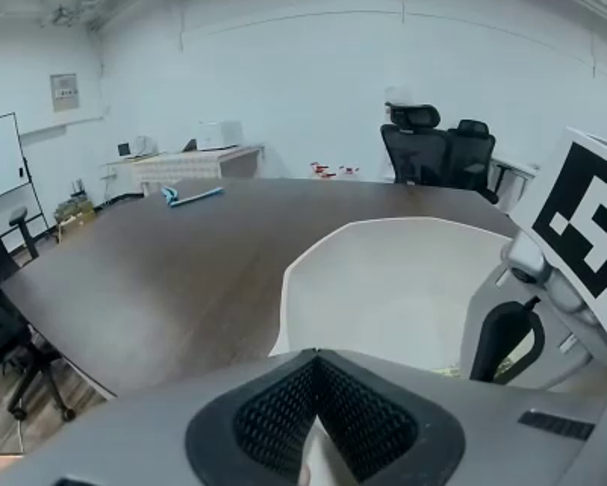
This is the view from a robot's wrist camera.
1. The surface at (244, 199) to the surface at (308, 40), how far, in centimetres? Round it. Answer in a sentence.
The distance of the surface at (244, 199) from the surface at (308, 40) is about 263 centimetres.
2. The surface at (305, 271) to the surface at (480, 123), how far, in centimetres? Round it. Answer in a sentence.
The distance of the surface at (305, 271) from the surface at (480, 123) is about 294 centimetres.
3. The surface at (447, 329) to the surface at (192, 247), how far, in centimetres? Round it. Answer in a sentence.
The distance of the surface at (447, 329) from the surface at (192, 247) is about 45 centimetres.
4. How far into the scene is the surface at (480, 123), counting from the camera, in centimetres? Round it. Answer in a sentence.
Relative to the camera, the surface at (480, 123) sits at a depth of 195 centimetres.
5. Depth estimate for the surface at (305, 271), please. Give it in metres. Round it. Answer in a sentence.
The z-distance from the camera to the surface at (305, 271) is 0.21 metres.
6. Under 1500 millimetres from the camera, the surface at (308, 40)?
No
